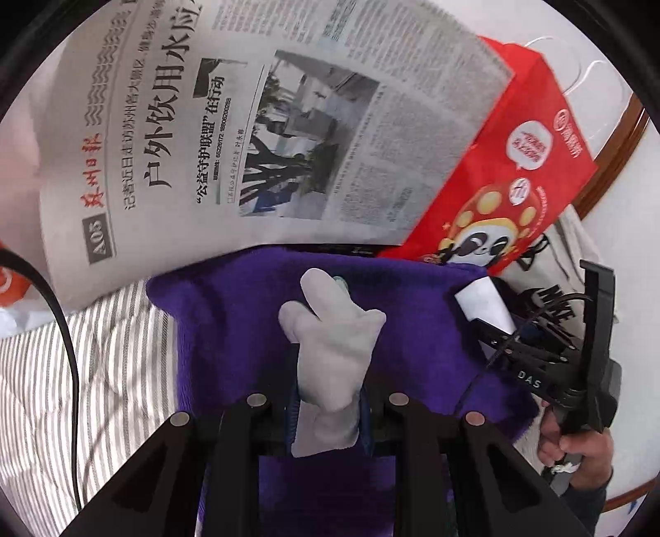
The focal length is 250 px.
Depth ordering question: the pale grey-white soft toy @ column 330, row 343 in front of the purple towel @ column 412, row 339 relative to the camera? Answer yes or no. Yes.
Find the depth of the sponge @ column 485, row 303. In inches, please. Close to 8.7 in.
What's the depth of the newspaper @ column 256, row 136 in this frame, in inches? Approximately 4.6 in.
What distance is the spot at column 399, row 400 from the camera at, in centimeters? Roughly 7.8 cm from the viewpoint.
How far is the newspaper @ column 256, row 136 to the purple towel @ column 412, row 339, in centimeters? Close to 20.9 cm.
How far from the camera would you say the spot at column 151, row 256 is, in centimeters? That's 10.4 cm.
